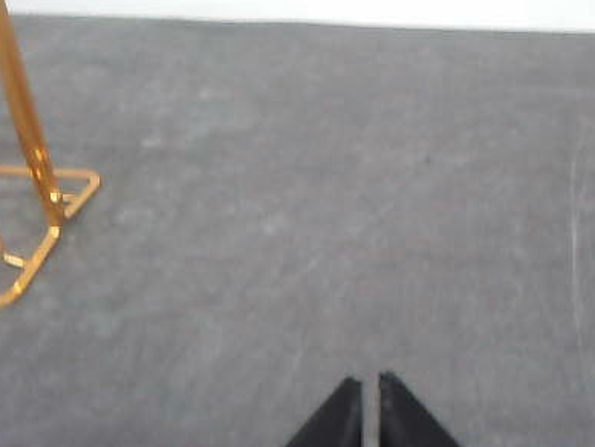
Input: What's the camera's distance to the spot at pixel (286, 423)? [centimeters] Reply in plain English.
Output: Maybe 26.6 cm.
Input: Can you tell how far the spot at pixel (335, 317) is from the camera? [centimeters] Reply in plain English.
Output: I'd estimate 31.7 cm.
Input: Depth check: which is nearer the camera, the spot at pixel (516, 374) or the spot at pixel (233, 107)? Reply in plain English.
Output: That would be the spot at pixel (516, 374).
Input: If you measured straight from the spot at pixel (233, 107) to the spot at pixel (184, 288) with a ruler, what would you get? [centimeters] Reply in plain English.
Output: Straight line: 21.8 cm.
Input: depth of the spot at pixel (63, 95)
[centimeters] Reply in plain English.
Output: The spot at pixel (63, 95) sits about 54.7 cm away.
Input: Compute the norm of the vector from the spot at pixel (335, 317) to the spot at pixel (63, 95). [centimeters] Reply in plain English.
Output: Roughly 33.1 cm.
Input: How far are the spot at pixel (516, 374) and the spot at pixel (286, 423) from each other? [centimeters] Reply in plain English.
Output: About 9.7 cm, straight-line.
